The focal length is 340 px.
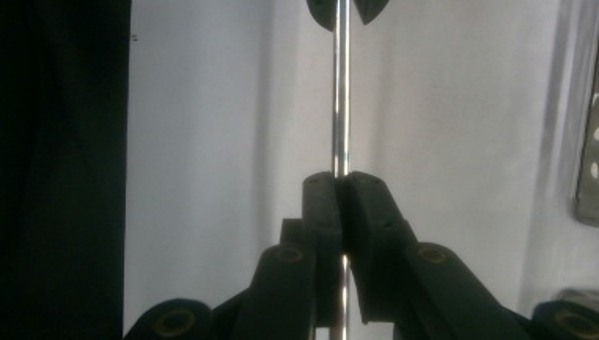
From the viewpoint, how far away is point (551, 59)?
18.3 centimetres

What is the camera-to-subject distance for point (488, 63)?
17.9cm

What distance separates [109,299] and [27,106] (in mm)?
139

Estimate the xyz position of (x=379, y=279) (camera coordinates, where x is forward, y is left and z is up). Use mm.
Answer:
(70, -17, -23)

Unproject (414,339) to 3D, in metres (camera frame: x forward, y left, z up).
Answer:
(0.061, -0.021, -0.031)

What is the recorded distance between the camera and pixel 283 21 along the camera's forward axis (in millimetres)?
166

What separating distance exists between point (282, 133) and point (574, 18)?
17.2cm

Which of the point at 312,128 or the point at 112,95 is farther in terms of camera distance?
the point at 112,95

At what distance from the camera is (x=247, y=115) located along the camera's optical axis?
168mm

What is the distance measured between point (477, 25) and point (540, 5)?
38 mm

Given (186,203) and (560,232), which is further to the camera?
(560,232)

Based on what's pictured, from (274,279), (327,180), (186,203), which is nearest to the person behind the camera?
(274,279)

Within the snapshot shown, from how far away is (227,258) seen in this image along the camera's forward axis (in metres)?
0.172

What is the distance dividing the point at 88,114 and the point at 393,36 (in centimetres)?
18.7

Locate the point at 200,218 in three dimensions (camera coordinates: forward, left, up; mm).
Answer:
(169, 49, -24)

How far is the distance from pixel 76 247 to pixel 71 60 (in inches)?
4.75

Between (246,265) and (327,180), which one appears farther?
(246,265)

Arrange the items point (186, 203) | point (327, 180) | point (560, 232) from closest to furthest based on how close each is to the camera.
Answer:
1. point (327, 180)
2. point (186, 203)
3. point (560, 232)

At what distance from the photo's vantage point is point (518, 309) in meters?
0.193

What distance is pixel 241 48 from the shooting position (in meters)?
0.165

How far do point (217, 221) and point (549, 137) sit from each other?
7.34 inches

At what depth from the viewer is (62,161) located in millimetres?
220

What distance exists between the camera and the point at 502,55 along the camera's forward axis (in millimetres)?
180
